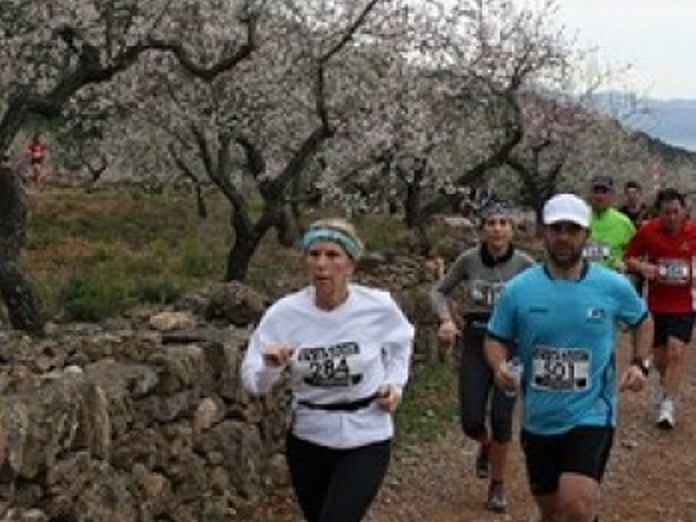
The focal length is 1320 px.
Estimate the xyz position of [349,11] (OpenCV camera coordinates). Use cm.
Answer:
(2, -388, 2032)

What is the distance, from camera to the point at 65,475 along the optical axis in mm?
6313

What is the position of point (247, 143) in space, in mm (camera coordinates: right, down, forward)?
(-1633, -1908, 21246)

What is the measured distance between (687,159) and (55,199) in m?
53.5

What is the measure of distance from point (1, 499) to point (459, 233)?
16509 millimetres

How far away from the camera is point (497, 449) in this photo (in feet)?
28.7

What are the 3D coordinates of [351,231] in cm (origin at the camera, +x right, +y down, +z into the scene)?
(1, -14, 596)

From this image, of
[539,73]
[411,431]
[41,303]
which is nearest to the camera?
[411,431]

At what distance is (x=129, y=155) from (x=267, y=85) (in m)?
13.5

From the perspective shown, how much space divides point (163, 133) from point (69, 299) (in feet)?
31.9

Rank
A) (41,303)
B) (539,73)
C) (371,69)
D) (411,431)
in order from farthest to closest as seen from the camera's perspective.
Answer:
(539,73) > (371,69) > (41,303) > (411,431)

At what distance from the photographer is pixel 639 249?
1152 centimetres

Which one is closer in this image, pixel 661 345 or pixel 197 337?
pixel 197 337

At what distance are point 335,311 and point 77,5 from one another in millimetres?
8689

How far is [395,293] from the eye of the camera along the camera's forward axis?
13.0 m

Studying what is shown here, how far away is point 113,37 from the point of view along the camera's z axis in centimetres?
1338

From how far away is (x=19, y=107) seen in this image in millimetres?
12473

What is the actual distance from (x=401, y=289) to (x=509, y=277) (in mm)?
5434

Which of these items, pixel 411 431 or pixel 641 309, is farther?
pixel 411 431

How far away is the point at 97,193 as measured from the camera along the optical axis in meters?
36.0

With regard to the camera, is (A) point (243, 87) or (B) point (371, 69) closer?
(A) point (243, 87)

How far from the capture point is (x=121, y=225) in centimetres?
2613

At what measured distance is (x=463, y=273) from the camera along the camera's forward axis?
337 inches
